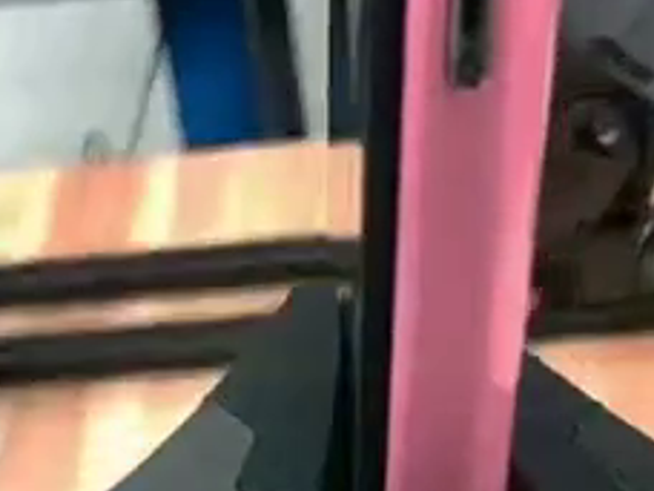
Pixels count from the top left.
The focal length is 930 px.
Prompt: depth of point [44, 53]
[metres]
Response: 2.239 m

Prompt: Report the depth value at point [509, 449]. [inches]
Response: 2.6 in

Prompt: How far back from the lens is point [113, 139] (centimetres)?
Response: 193.9 cm

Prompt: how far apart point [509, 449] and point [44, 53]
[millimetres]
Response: 2339 mm

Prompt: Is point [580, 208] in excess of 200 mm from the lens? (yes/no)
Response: Yes

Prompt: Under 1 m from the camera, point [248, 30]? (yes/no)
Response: Yes

